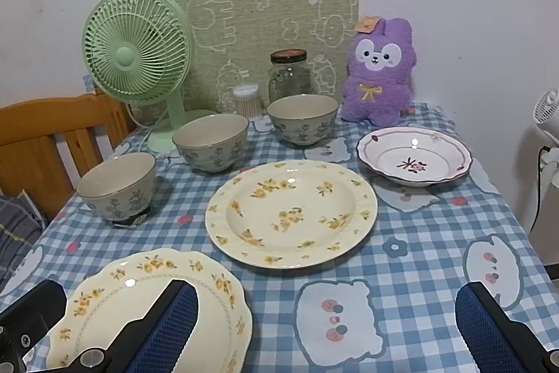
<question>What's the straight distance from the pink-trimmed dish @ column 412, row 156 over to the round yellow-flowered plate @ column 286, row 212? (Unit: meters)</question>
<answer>They're about 0.236 m apart.</answer>
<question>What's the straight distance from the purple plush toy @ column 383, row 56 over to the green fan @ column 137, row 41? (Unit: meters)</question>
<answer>They're about 0.441 m apart.</answer>
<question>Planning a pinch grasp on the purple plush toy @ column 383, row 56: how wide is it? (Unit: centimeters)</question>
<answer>Approximately 11.8 cm.</answer>
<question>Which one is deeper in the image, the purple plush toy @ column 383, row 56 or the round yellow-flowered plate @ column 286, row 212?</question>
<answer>The purple plush toy is further.</answer>
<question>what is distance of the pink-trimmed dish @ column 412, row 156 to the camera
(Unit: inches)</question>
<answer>Roughly 21.9 in from the viewpoint.</answer>
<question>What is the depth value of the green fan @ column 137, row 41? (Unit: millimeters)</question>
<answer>The green fan @ column 137, row 41 sits about 463 mm away.</answer>
